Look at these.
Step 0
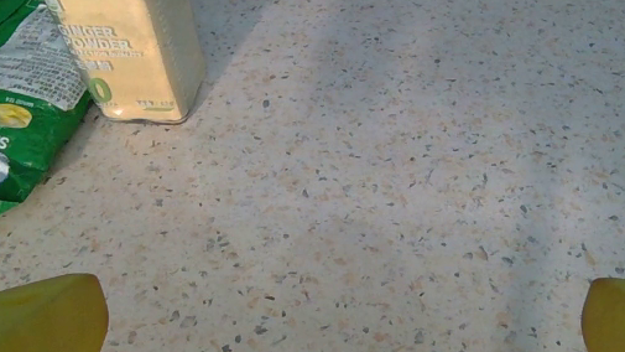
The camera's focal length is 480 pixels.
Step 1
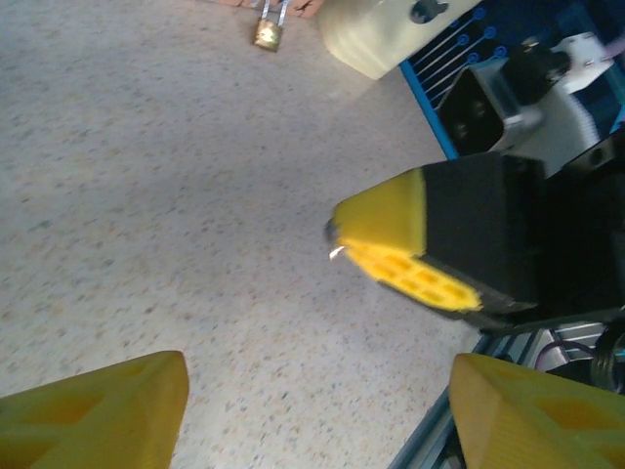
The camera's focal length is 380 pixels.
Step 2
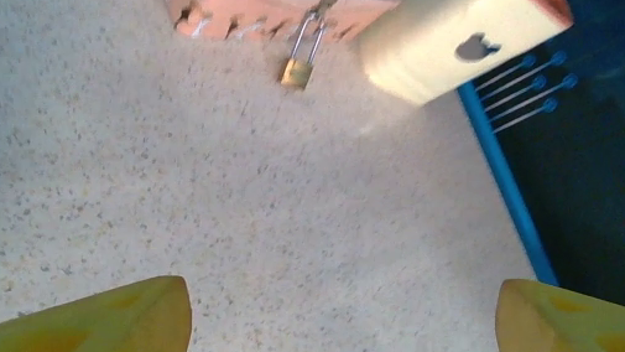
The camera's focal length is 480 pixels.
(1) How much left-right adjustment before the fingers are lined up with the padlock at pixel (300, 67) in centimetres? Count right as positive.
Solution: -4.2
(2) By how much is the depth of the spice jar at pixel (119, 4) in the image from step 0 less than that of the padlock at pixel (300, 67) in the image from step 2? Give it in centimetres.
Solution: 29.3
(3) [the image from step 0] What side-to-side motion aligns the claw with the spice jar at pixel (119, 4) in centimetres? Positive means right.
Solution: -8.3
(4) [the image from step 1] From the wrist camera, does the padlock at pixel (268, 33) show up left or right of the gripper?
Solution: left
